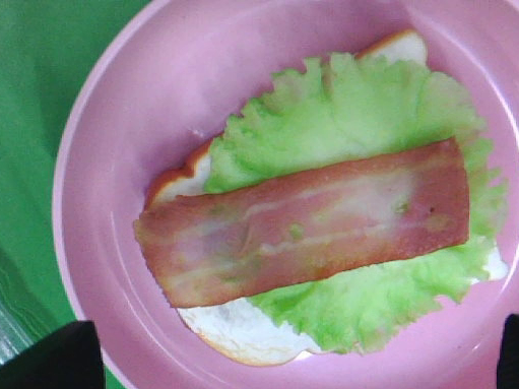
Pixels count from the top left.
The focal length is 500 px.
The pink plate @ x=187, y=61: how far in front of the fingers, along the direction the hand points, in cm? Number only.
9.6
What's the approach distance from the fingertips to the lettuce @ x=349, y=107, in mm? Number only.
84
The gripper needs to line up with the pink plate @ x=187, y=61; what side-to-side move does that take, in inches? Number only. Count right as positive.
-1.6
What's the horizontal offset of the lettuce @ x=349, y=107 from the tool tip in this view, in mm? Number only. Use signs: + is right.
20
